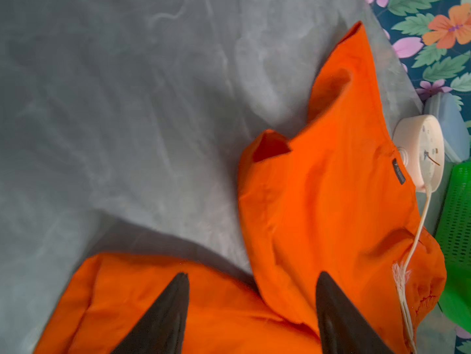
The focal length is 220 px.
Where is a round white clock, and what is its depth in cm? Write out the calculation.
Location: (418, 138)
Edges: (412, 117), (431, 191)
Size in the image = √((431 − 412)² + (191 − 117)²) = 76 px
Real size ≈ 12.3 cm
Depth = focal length × real size / size in the image = 220 × 12.3 / 76 = 35.6 cm
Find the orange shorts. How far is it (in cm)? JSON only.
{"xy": [329, 204], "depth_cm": 26.4}
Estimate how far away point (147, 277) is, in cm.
14.4
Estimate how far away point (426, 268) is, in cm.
38.2
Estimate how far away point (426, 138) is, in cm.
38.2
